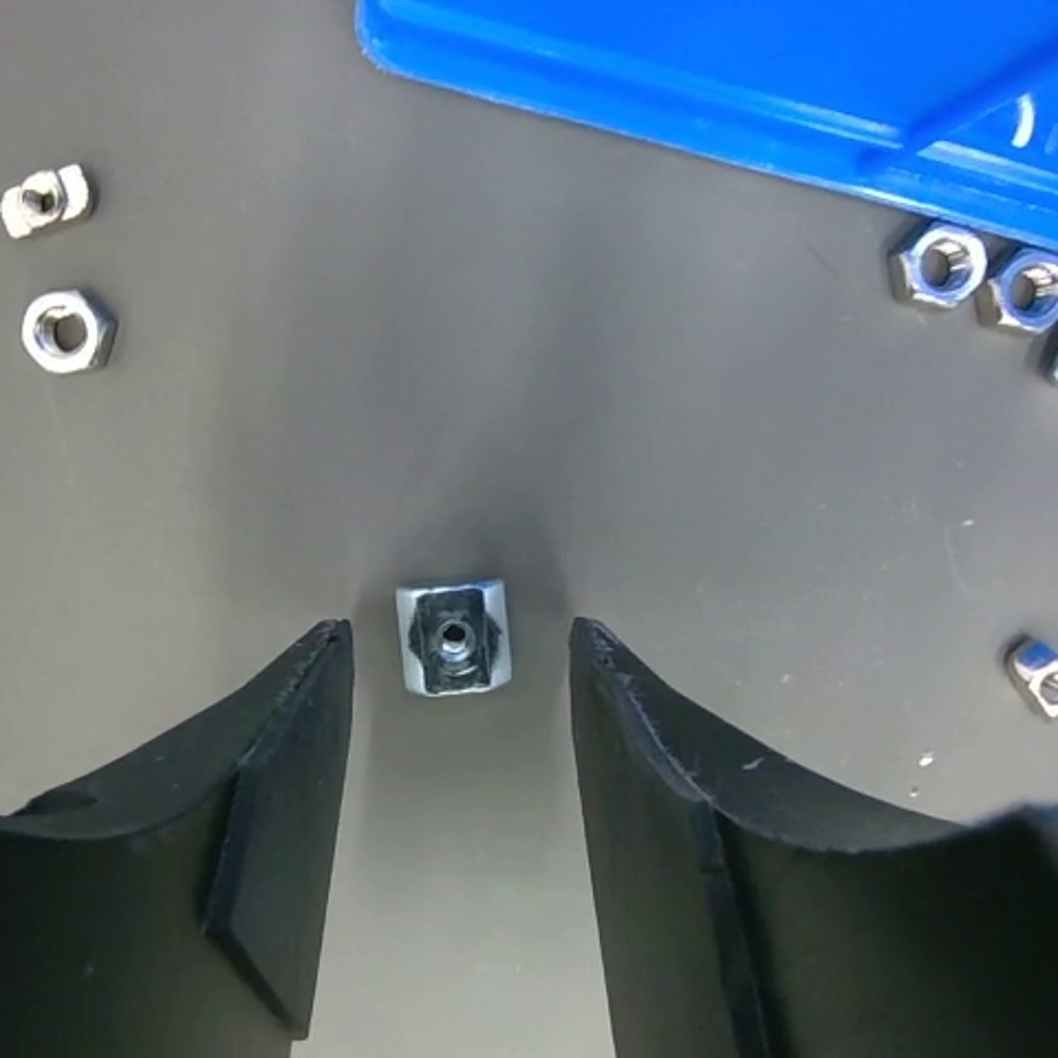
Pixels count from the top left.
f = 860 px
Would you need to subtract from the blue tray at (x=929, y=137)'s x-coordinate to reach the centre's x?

Yes

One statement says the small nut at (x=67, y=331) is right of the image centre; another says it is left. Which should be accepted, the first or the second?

The second

